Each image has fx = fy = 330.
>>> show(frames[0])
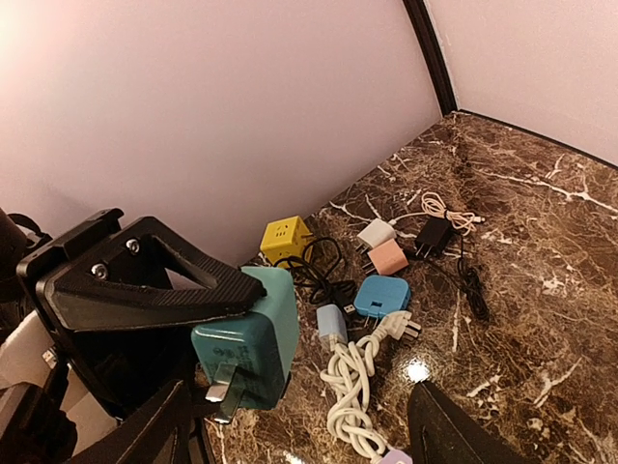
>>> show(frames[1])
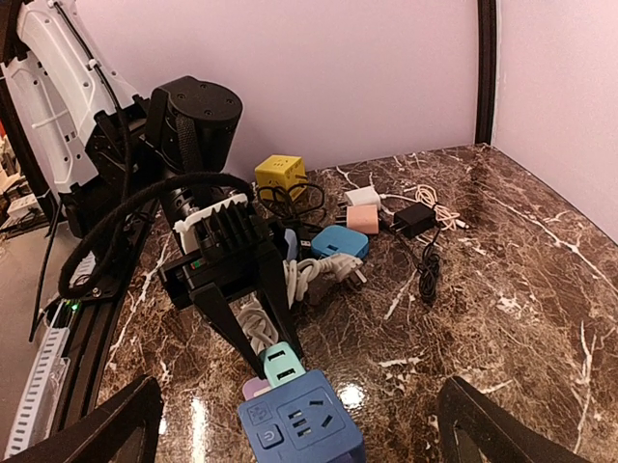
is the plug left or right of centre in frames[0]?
Right

